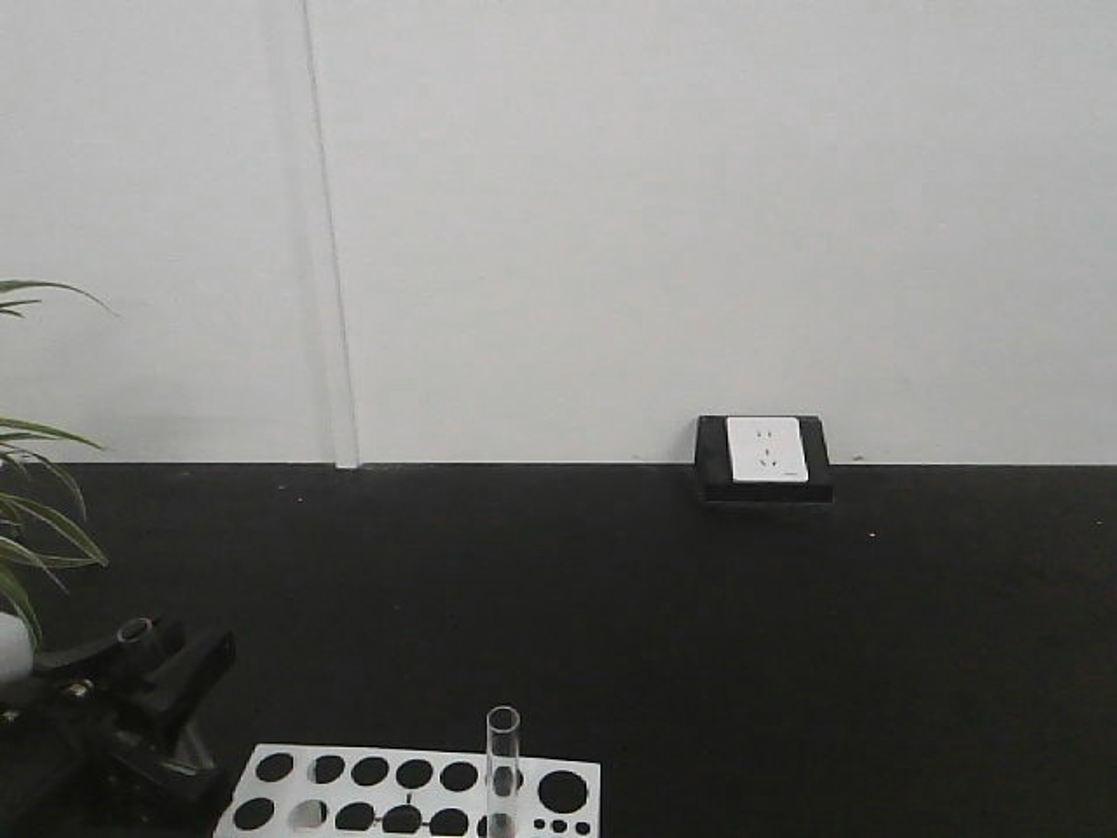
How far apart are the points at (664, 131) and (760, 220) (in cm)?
14.5
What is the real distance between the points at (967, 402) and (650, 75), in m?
0.544
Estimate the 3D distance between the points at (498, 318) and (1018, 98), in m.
0.601
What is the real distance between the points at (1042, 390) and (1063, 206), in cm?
22.0
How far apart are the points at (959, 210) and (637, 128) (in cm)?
36.8
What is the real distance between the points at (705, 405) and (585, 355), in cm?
16.0
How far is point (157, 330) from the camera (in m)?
1.017
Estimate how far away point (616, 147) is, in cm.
91.9
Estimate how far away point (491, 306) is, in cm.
99.6
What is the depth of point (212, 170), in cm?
94.0
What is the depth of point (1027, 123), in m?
0.902
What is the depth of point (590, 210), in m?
0.946
